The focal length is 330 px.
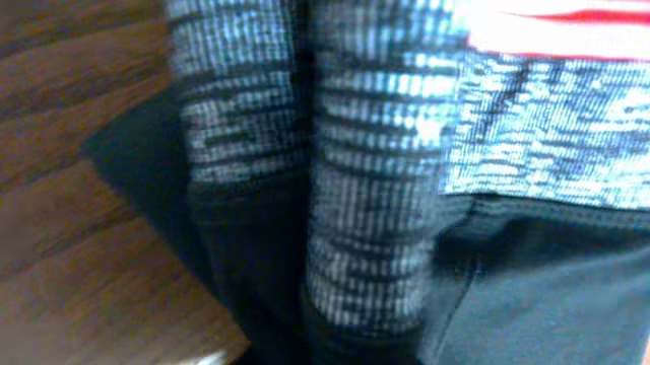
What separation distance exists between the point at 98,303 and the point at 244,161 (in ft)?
0.17

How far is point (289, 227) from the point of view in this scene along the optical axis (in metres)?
0.07

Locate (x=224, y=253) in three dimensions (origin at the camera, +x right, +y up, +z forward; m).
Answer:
(-0.022, -0.015, 0.070)

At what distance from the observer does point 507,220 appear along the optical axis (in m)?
0.11

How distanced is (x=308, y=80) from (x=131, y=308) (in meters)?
0.07

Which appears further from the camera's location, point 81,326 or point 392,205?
point 81,326

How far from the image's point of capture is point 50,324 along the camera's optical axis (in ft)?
0.25

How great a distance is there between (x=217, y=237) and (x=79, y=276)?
0.04m

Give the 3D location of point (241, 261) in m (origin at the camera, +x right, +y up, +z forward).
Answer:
(-0.018, -0.017, 0.070)

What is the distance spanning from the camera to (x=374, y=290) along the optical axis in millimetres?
63

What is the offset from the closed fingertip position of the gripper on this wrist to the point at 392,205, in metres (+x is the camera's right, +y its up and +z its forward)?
(0.012, 0.030, -0.037)

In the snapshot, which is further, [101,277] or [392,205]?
[101,277]

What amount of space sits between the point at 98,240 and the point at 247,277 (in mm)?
38

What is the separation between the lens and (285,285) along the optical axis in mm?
72

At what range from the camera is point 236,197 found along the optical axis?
69 millimetres

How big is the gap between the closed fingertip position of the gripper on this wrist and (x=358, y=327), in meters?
0.03

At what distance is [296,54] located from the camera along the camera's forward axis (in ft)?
0.20

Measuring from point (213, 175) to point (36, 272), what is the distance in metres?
0.05

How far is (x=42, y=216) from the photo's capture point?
71 mm

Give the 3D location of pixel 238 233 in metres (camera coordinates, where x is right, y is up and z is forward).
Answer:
(-0.019, -0.011, 0.070)

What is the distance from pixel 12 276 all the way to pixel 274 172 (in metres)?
0.06

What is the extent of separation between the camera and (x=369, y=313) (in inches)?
2.51
